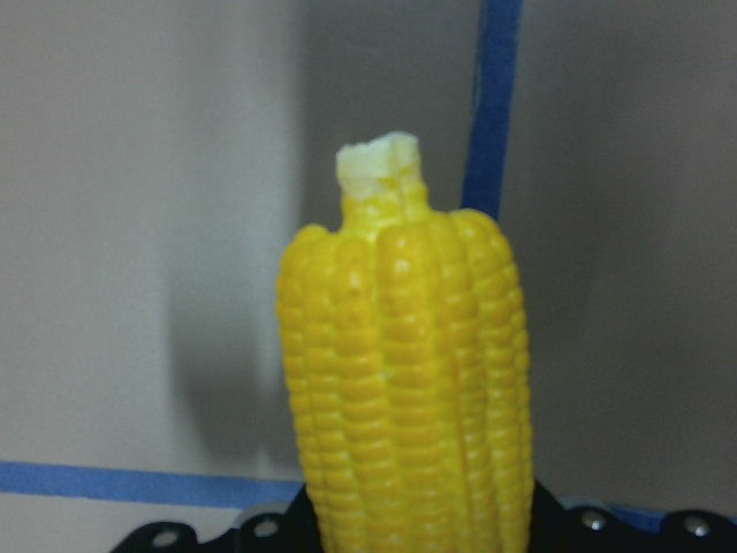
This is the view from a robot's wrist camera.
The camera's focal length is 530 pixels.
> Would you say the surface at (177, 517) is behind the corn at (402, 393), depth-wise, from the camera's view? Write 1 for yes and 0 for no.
1
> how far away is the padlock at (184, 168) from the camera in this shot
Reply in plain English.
There isn't a padlock in this view.
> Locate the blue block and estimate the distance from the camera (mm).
I can't spot any blue block.
